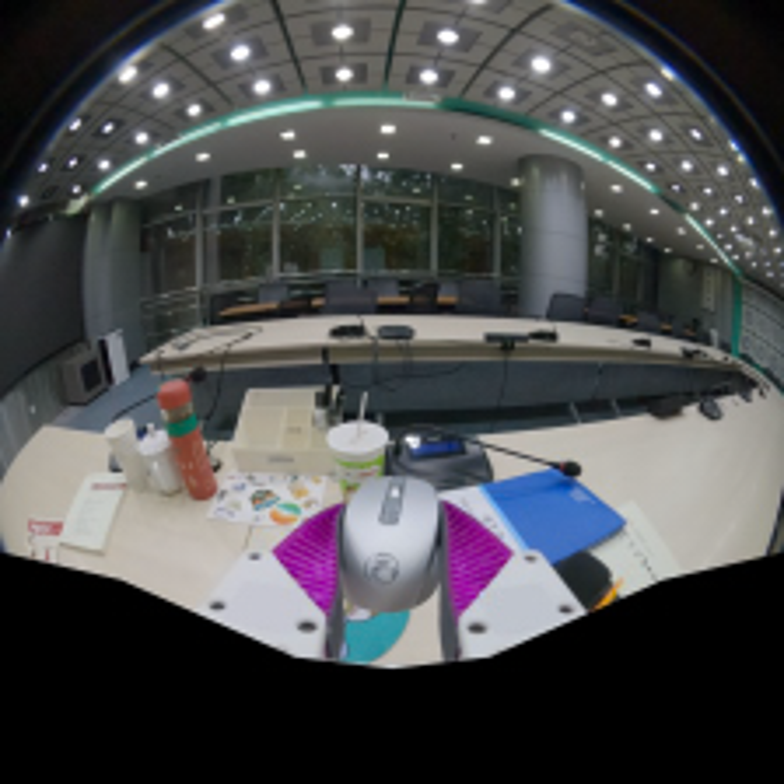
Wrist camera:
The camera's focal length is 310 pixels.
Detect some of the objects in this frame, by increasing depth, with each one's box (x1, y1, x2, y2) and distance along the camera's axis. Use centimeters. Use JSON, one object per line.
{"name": "teal round coaster", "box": [343, 612, 410, 665], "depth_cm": 26.8}
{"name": "red bottle", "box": [158, 382, 217, 500], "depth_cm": 39.9}
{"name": "white cup with straw", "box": [326, 392, 388, 500], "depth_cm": 42.5}
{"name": "blue folder", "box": [480, 469, 623, 564], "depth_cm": 42.7}
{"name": "white bottle", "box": [140, 424, 182, 494], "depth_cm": 43.4}
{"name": "sticker sheet", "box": [210, 472, 329, 528], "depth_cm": 49.1}

